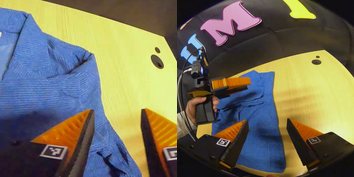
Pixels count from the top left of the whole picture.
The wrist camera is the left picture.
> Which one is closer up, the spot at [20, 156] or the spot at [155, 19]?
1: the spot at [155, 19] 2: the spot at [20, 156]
2
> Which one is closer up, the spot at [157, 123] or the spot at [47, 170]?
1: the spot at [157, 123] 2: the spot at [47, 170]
2
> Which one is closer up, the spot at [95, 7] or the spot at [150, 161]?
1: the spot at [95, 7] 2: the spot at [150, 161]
2
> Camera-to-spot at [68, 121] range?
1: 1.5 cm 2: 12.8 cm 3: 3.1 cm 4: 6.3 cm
2
